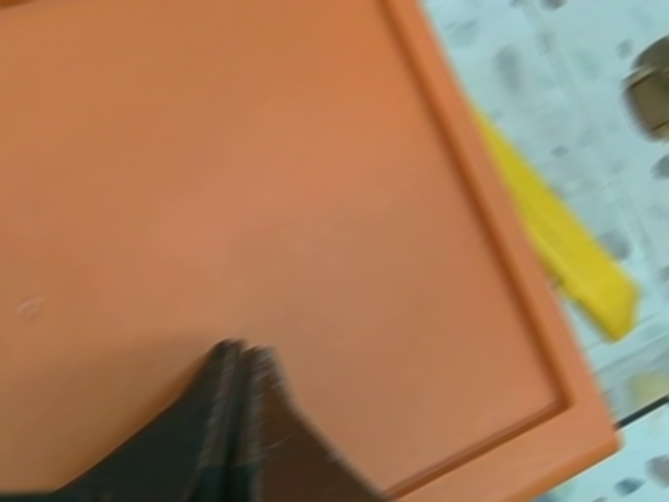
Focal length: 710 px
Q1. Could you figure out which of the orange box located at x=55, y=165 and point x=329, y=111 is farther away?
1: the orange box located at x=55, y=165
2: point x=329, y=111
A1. 2: point x=329, y=111

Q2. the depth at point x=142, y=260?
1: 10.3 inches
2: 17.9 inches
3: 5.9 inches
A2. 3: 5.9 inches

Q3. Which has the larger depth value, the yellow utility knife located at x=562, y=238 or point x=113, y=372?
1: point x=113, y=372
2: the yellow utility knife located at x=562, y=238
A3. 2: the yellow utility knife located at x=562, y=238

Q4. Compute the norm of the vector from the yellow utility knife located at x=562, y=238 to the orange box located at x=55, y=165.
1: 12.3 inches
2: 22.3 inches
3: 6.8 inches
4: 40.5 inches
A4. 3: 6.8 inches

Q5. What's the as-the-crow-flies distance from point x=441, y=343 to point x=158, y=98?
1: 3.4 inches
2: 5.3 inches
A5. 1: 3.4 inches

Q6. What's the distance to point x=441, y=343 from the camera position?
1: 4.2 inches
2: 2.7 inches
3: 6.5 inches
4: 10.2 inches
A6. 3: 6.5 inches

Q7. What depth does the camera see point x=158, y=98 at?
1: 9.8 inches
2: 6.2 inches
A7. 2: 6.2 inches

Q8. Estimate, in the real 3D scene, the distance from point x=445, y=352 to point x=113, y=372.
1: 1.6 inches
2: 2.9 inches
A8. 2: 2.9 inches

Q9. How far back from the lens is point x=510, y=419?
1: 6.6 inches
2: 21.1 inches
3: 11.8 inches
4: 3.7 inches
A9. 1: 6.6 inches

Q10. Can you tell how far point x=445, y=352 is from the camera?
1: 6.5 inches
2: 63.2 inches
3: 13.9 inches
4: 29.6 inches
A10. 1: 6.5 inches

